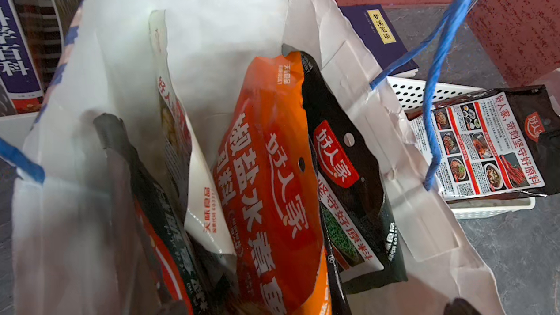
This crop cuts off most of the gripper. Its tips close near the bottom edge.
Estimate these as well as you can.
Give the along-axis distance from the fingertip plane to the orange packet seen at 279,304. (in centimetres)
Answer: 6.8
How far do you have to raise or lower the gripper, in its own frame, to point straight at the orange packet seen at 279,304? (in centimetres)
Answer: 8.6 down
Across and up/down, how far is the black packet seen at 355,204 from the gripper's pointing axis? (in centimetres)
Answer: 2.6 right, 3.3 down
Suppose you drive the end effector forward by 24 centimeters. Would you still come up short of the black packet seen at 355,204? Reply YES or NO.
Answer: NO
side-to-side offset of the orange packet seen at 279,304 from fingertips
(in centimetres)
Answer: 2.4 left
